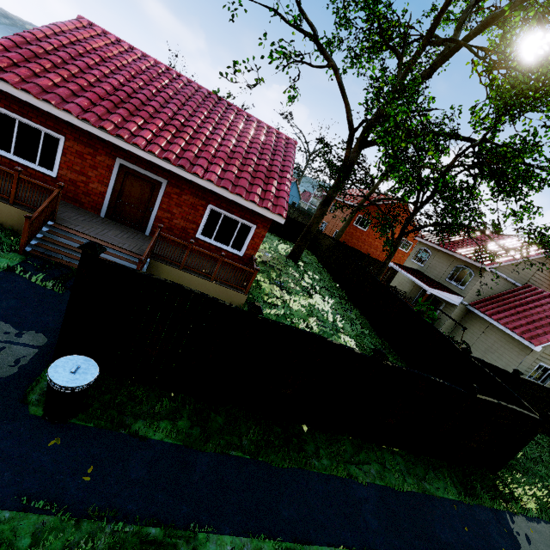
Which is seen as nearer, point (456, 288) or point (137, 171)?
point (137, 171)

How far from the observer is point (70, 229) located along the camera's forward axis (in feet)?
27.3

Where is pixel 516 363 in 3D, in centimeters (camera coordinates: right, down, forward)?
(1516, 554, 1730)

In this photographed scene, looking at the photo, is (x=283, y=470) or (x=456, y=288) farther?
(x=456, y=288)

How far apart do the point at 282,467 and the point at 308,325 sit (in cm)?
697

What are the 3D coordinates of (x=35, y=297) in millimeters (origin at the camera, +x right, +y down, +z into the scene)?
(-5524, 526, 6348)

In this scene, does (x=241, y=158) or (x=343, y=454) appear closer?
(x=343, y=454)

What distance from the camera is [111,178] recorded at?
9727 mm

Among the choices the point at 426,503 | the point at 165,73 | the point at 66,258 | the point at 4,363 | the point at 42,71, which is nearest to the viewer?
the point at 4,363

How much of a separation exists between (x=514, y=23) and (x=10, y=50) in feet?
83.4

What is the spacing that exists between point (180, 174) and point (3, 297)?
5878 millimetres

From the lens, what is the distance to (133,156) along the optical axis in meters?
9.59

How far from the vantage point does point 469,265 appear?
21.5 metres

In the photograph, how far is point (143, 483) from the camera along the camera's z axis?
4238mm

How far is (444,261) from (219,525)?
25.5 m

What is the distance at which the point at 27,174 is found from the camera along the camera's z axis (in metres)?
9.39

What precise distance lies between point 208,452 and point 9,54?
12627 millimetres

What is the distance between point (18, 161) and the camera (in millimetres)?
9219

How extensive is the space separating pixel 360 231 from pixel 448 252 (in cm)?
1278

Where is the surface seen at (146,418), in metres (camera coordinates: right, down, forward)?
(-2.40, 2.69, 5.14)

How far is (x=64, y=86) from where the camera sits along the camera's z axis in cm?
878

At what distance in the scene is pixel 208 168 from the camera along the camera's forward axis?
998 centimetres

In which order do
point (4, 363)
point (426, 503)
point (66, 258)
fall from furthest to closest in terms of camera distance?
1. point (66, 258)
2. point (426, 503)
3. point (4, 363)
